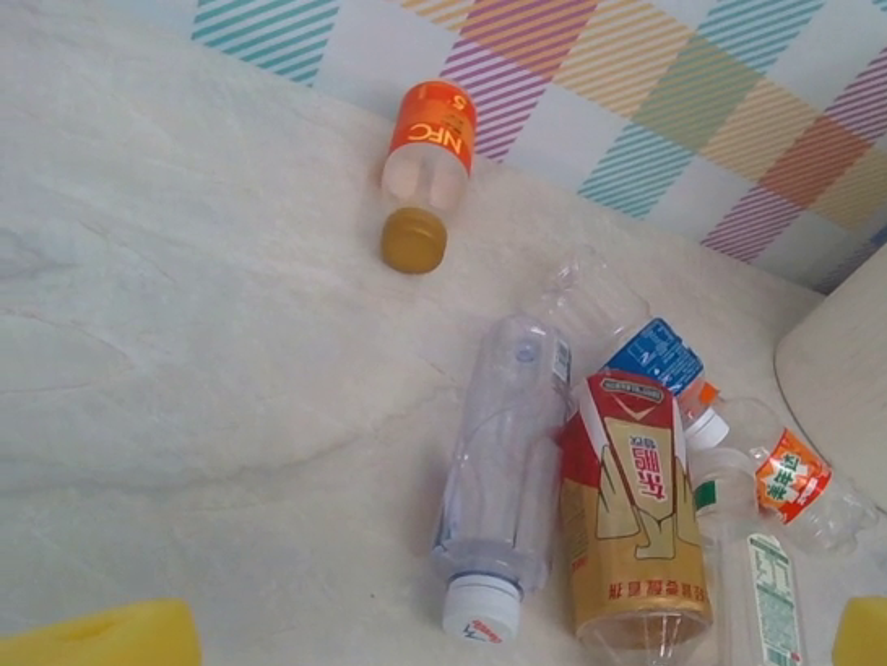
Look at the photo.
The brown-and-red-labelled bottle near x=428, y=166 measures six centimetres across.
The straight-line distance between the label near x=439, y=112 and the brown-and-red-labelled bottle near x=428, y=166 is five centimetres.
